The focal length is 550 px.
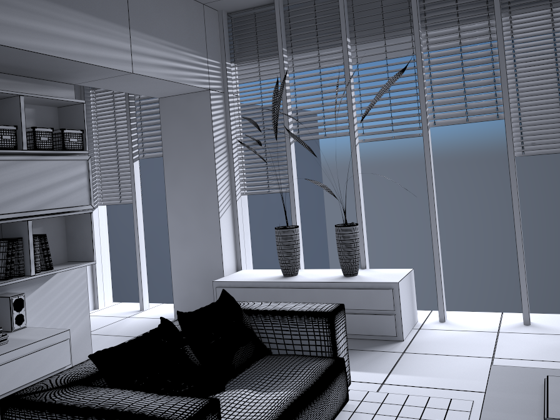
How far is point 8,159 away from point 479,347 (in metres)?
3.46

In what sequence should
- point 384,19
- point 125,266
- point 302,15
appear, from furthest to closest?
point 125,266
point 302,15
point 384,19

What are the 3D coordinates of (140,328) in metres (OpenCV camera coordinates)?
(-1.32, 1.12, 5.38)

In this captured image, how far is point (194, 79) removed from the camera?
196 inches

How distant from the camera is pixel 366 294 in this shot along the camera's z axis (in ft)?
14.4

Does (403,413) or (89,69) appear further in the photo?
(89,69)

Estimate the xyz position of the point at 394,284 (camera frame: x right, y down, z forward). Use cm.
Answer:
(88, 57, 431)

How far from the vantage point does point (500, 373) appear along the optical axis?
248cm

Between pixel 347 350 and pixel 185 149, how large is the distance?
9.29ft

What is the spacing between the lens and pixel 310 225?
17419 mm

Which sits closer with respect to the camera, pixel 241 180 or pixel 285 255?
pixel 285 255

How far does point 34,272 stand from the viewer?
12.3ft

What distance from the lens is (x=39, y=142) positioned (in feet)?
12.4

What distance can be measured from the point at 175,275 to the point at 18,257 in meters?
2.01

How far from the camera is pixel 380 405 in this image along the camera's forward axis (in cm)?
319

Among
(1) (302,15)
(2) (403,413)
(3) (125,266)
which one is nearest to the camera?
(2) (403,413)

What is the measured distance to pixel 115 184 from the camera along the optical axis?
6.32m

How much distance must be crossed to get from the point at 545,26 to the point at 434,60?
91 cm

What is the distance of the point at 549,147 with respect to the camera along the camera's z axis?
172 inches

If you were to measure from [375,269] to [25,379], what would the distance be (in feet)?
9.39

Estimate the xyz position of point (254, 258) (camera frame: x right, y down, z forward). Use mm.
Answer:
(-682, 1290, 15023)

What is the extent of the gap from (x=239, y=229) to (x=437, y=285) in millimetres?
1961

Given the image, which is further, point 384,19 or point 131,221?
point 131,221
